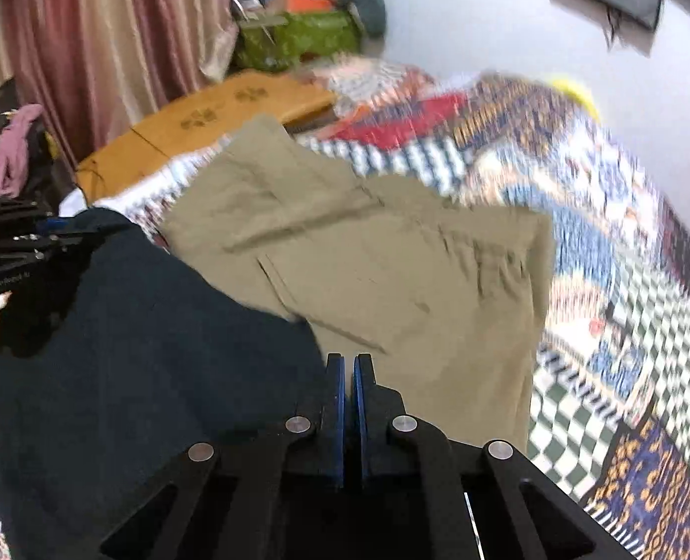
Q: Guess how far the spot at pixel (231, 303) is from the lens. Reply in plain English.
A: The estimated depth of the spot at pixel (231, 303) from the camera is 16.6 cm.
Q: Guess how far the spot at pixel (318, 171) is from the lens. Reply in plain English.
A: The estimated depth of the spot at pixel (318, 171) from the camera is 28.8 cm.
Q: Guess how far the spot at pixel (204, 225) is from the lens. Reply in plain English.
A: The estimated depth of the spot at pixel (204, 225) from the camera is 23.4 cm.
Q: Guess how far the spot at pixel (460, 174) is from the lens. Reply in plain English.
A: The estimated depth of the spot at pixel (460, 174) from the camera is 28.2 cm.
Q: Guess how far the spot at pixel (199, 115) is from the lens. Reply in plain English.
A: The estimated depth of the spot at pixel (199, 115) from the camera is 51.3 cm.
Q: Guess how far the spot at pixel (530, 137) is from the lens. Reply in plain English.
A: The estimated depth of the spot at pixel (530, 137) from the camera is 32.4 cm.
